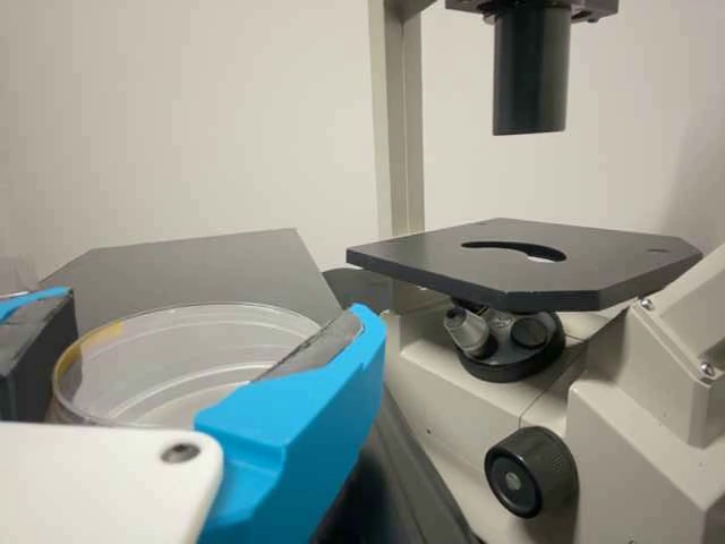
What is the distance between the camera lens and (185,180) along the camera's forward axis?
83.7 centimetres

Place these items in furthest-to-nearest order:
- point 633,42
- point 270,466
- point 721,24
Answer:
point 633,42, point 721,24, point 270,466

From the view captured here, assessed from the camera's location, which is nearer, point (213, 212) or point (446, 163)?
point (446, 163)

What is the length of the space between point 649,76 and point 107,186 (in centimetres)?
79.4

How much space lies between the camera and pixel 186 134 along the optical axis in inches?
32.08

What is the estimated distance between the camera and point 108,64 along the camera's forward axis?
2.572 feet

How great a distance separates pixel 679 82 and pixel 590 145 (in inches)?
3.81

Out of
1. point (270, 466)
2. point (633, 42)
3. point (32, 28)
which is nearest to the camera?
point (270, 466)

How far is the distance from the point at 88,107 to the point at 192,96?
0.17 metres

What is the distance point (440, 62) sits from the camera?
0.67 m

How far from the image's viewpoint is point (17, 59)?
773 millimetres

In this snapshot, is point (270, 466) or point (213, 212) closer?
point (270, 466)

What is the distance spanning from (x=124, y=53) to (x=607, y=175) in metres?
0.72

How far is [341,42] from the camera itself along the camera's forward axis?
2.531 feet

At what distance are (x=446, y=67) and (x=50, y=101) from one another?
2.055 feet

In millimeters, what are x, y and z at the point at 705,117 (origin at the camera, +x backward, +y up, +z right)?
(-414, 127, 283)

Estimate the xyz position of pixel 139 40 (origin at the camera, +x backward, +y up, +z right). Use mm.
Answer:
(-773, 357, -345)

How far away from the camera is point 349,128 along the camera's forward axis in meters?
0.81

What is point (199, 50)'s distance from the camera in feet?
2.56

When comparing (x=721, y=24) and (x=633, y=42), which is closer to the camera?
(x=721, y=24)

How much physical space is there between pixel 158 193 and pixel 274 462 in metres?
0.86

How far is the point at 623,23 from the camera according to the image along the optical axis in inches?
17.85

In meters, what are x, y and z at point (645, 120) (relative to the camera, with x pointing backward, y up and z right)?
(-0.457, 0.137, 0.258)
